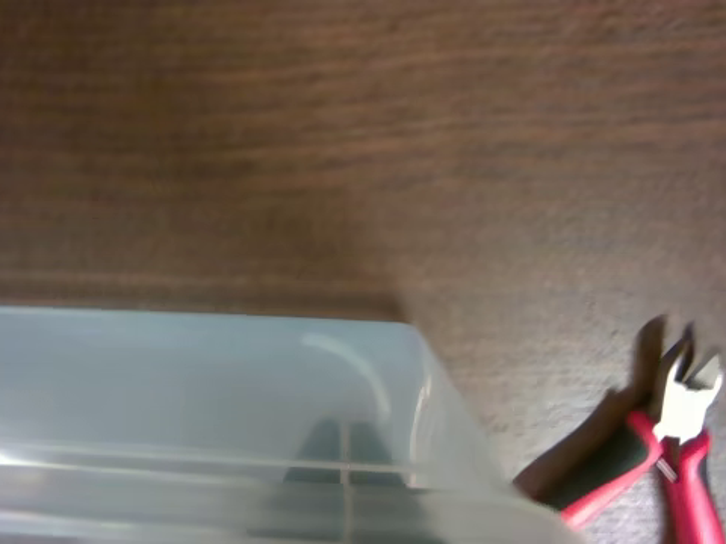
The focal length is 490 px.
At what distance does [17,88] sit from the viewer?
0.135 m

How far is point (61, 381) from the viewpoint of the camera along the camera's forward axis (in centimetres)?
16.0

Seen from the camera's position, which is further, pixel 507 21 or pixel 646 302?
pixel 646 302

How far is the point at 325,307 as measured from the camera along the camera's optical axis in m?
0.153

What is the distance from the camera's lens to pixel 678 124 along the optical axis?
0.141 m

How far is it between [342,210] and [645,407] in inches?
4.57

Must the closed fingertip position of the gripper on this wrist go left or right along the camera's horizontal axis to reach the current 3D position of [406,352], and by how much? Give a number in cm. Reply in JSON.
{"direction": "right", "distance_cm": 1.8}

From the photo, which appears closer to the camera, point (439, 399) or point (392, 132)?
point (392, 132)

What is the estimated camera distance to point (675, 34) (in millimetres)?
135

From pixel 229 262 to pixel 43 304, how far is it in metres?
0.063

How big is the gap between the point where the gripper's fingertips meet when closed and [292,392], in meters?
0.071

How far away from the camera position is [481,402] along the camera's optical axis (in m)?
0.161

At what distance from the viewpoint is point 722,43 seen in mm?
136

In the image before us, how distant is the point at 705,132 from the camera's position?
5.58 inches

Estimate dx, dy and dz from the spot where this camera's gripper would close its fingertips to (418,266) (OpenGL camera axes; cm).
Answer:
(2.1, 3.6, -5.5)

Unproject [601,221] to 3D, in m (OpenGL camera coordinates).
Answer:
(0.070, 0.015, -0.148)

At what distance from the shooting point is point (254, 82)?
136 mm

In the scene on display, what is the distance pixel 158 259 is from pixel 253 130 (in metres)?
0.049

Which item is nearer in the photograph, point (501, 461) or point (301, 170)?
point (301, 170)

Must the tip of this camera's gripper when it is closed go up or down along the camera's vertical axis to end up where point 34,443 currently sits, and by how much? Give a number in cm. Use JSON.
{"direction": "down", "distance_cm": 2.6}

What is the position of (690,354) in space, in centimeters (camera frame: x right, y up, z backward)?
(10.3, -2.6, -15.8)

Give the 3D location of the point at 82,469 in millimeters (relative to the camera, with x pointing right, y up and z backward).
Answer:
(-102, -71, -172)

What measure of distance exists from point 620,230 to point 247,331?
118mm

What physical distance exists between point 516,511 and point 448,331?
0.068 metres
